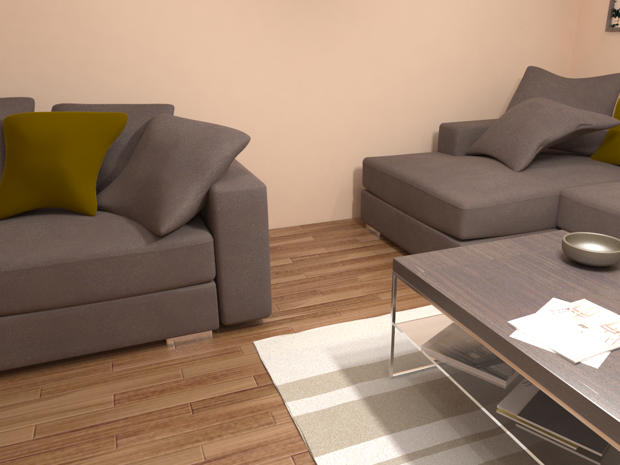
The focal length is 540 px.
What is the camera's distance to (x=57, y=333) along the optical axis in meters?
2.34

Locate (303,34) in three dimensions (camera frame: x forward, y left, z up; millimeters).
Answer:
(3757, 49, 1383)

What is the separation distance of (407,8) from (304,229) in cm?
181

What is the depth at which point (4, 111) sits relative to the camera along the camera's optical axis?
9.27 feet

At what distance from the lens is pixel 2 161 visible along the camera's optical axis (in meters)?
2.73

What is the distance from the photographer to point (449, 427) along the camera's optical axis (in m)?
2.00

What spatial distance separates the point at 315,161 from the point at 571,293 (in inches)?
100

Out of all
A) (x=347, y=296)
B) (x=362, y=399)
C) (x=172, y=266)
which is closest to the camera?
(x=362, y=399)

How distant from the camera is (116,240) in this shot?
7.75 feet

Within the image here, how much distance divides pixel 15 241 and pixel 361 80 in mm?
2646

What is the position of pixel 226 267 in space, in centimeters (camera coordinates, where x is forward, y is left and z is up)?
(253, 39, -16)

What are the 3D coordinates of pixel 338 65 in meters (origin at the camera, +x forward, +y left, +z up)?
(3.92, -0.21, 1.22)

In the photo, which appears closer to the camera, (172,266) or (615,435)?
(615,435)

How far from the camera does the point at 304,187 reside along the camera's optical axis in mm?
4126

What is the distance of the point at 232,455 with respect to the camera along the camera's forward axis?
1.89 metres

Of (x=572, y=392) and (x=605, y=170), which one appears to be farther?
(x=605, y=170)

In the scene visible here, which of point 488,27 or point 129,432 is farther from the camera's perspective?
point 488,27

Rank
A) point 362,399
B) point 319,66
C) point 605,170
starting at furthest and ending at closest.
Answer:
point 319,66 → point 605,170 → point 362,399

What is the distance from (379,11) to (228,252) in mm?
2372

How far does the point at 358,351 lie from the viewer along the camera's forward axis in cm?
249

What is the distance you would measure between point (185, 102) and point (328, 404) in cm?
234

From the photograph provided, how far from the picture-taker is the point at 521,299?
5.80ft

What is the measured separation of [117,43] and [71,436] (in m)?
2.39
